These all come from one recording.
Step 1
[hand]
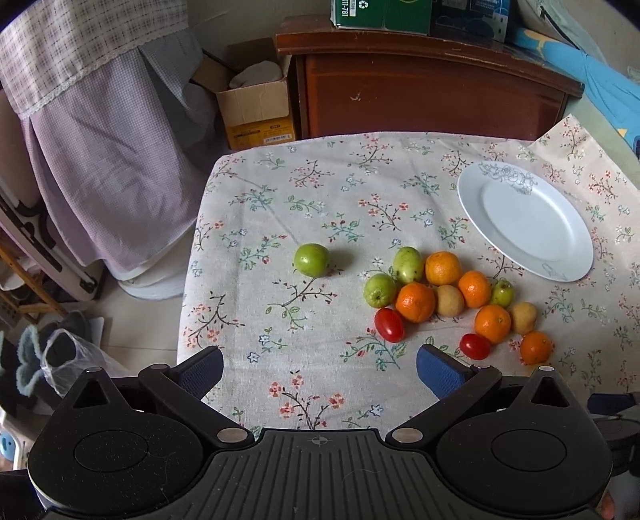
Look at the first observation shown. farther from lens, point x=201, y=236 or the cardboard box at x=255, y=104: the cardboard box at x=255, y=104
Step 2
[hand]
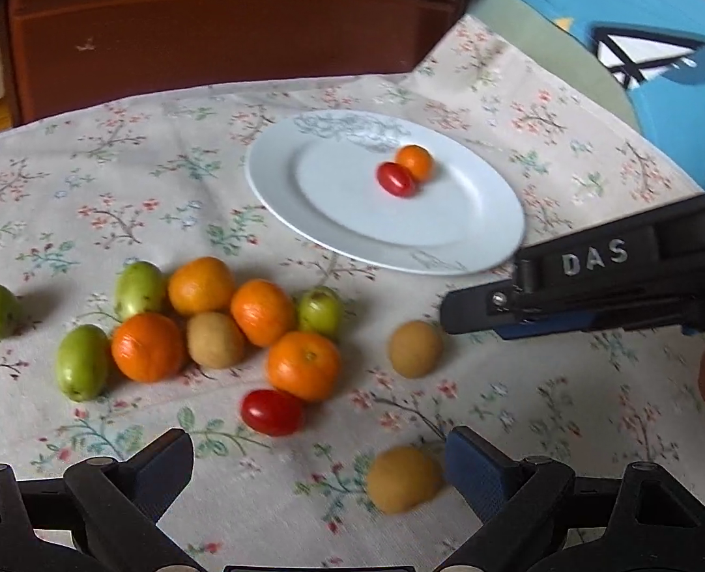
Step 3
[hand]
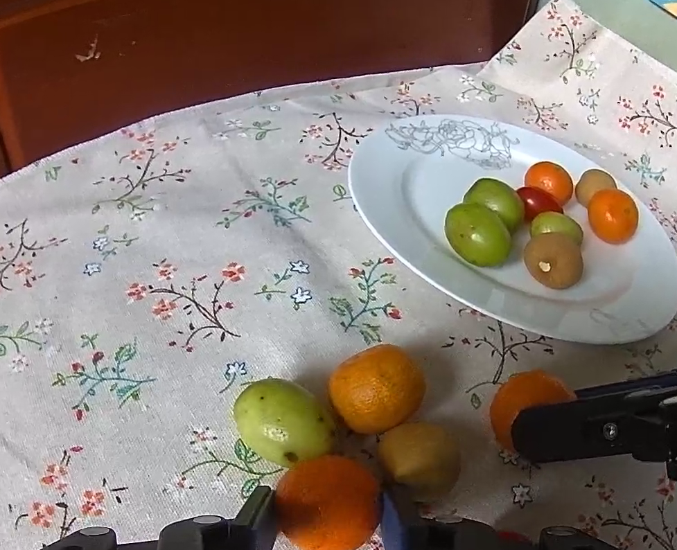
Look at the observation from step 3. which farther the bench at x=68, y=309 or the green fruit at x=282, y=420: the bench
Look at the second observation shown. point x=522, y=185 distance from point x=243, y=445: 0.331 m
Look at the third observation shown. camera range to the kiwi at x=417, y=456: 0.155 m
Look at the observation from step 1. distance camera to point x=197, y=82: 0.406 m
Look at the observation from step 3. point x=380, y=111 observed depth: 0.368 m
